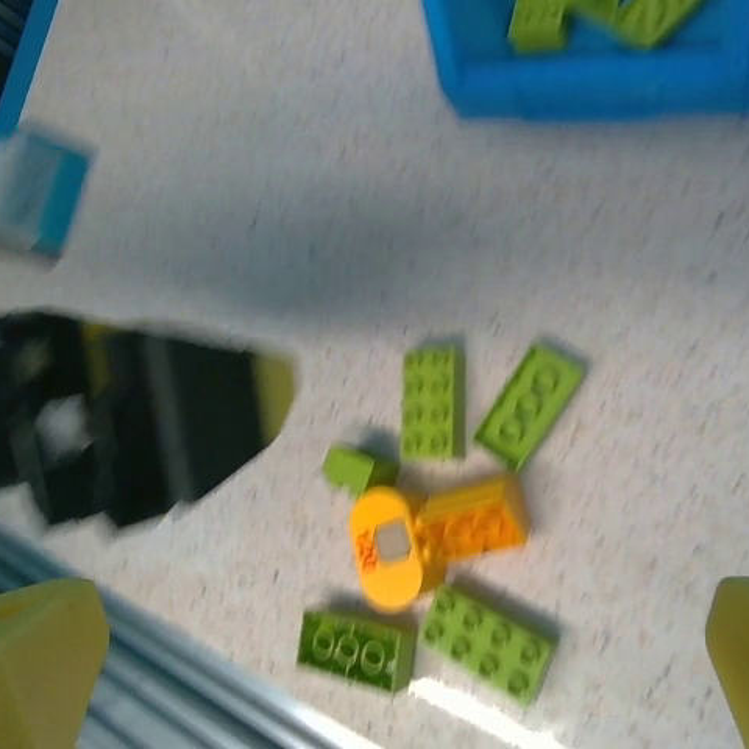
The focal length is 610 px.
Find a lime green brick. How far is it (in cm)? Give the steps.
Pixel: (481, 638)
Endpoints: (426, 615), (545, 675)
Apparent size = sqrt((545 - 426)^2 + (675 - 615)^2) = 133 px
True size: about 6.5 cm
Distance from the camera = focal length * true size / apparent size = 610 * 6.5 / 133 = 29.8 cm
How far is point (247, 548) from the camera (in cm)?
40.6
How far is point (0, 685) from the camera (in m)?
0.070
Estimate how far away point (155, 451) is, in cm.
19.4
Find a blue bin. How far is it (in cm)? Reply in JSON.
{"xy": [745, 55], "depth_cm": 25.9}
